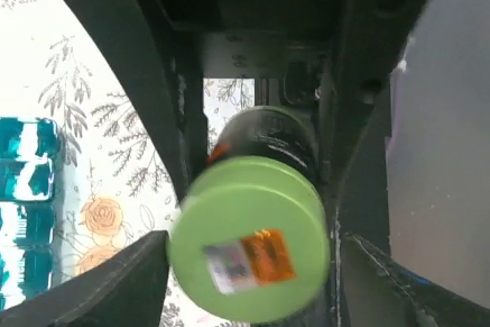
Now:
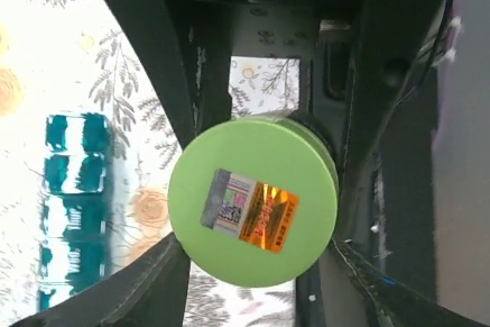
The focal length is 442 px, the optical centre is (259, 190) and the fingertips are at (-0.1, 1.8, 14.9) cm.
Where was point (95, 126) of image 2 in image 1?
[45, 131]
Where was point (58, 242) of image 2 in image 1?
[2, 251]
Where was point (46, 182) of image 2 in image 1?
out of view
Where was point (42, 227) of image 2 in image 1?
out of view
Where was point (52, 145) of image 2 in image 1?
out of view
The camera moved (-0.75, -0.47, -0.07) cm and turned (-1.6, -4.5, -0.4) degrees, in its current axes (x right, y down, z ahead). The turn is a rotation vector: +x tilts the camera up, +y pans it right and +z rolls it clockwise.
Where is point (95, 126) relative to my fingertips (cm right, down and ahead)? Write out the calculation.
Same point in image 1: (45, 131)
Lens distortion: small, but the shift is too small to rely on once the turn is undone
Depth ~ 30.3 cm
Right of the camera = (x - centre x) * depth / focal length = (95 - 259) * 30.3 / 442 = -11.2 cm
Down from the camera = (y - centre y) * depth / focal length = (126 - 190) * 30.3 / 442 = -4.4 cm
From the fingertips = (right, down, depth) - fingertips = (-11.2, -4.4, 30.3) - (-0.1, 1.8, 14.9) = (-11.1, -6.2, 15.4) cm
Would closing now pinch that exact spot? no
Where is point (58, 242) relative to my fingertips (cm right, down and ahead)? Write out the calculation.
Same point in image 1: (2, 251)
Lens distortion: small, but the shift is too small to rely on once the turn is undone
Depth ~ 28.5 cm
Right of the camera = (x - centre x) * depth / focal length = (58 - 259) * 28.5 / 442 = -13.0 cm
Down from the camera = (y - centre y) * depth / focal length = (242 - 190) * 28.5 / 442 = 3.4 cm
From the fingertips = (right, down, depth) - fingertips = (-13.0, 3.4, 28.5) - (-0.1, 1.8, 14.9) = (-12.9, 1.6, 13.6) cm
Would closing now pinch that exact spot? no
